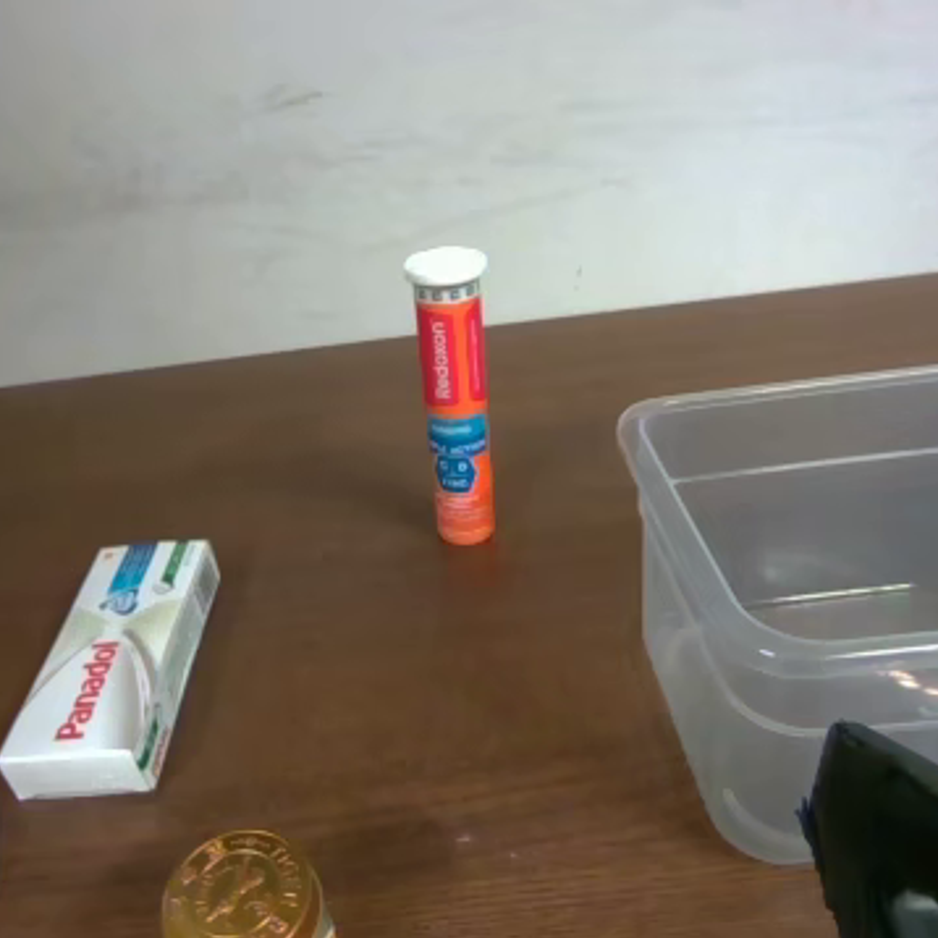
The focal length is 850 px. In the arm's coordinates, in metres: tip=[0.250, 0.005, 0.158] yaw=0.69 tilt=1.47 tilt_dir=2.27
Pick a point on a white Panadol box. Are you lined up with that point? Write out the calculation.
White Panadol box: at (95, 721)
Spot straight below the gripper: below the picture
Error right in the picture ≈ -0.126 m
Error up in the picture ≈ 0.146 m
Picture right, in the arm's axes = (cos(yaw), sin(yaw)) = (cos(0.69), sin(0.69)) = (0.771, 0.637)
Picture up, in the arm's axes = (-sin(yaw), cos(yaw)) = (-0.637, 0.771)
Move = error right × picture right + error up × picture up = -0.126 × (0.771, 0.637) + 0.146 × (-0.637, 0.771) = (-0.190, 0.032) m
Goal = tip + move = (0.250, 0.005) + (-0.190, 0.032) = (0.060, 0.037) m
Length of the move = √((-0.190)² + 0.032²) = 0.193 m
Lined up (within 0.02 m)? 0.193 ≥ 0.02, so no
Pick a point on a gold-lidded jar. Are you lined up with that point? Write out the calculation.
Gold-lidded jar: at (244, 894)
Spot straight below the gripper: below the picture
Error right in the picture ≈ -0.051 m
Error up in the picture ≈ 0.060 m
Picture right, in the arm's axes = (cos(yaw), sin(yaw)) = (cos(0.69), sin(0.69)) = (0.771, 0.637)
Picture up, in the arm's axes = (-sin(yaw), cos(yaw)) = (-0.637, 0.771)
Move = error right × picture right + error up × picture up = -0.051 × (0.771, 0.637) + 0.060 × (-0.637, 0.771) = (-0.078, 0.014) m
Goal = tip + move = (0.250, 0.005) + (-0.078, 0.014) = (0.172, 0.019) m
Length of the move = √((-0.078)² + 0.014²) = 0.079 m
Lined up (within 0.02 m)? 0.079 ≥ 0.02, so no
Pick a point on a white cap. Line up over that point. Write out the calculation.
White cap: at (444, 265)
Spot straight below the gripper: below the picture
Error right in the picture ≈ 0.012 m
Error up in the picture ≈ 0.270 m
Picture right, in the arm's axes = (cos(yaw), sin(yaw)) = (cos(0.69), sin(0.69)) = (0.771, 0.637)
Picture up, in the arm's axes = (-sin(yaw), cos(yaw)) = (-0.637, 0.771)
Move = error right × picture right + error up × picture up = 0.012 × (0.771, 0.637) + 0.270 × (-0.637, 0.771) = (-0.163, 0.216) m
Goal = tip + move = (0.250, 0.005) + (-0.163, 0.216) = (0.087, 0.221) m
Length of the move = √((-0.163)² + 0.216²) = 0.271 m
Already lined up (within 0.02 m)? 0.271 ≥ 0.02, so no
